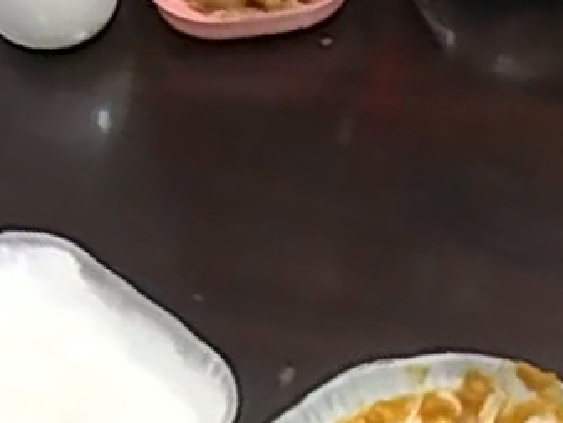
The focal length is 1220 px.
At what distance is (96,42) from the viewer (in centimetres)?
86.4

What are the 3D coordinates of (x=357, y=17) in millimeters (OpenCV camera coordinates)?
(53, -135, 847)

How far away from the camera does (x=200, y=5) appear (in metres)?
0.871

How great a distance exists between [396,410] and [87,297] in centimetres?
18.1

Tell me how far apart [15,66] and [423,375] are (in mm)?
401

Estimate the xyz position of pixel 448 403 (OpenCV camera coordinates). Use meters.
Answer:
(0.085, 0.098, 0.619)

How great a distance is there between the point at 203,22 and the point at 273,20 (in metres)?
0.048

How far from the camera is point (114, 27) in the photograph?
34.08 inches

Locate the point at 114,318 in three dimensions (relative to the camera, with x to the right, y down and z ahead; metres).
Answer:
(-0.088, 0.056, 0.673)

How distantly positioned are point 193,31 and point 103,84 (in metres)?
0.081

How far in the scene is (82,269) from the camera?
2.259 ft

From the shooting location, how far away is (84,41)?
855 millimetres

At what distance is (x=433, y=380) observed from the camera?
61.9 cm

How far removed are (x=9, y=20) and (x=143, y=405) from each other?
30.6 centimetres

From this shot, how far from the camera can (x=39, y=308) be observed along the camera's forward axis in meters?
0.681

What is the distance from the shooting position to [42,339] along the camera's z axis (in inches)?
26.55

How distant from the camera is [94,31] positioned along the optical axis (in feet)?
2.798
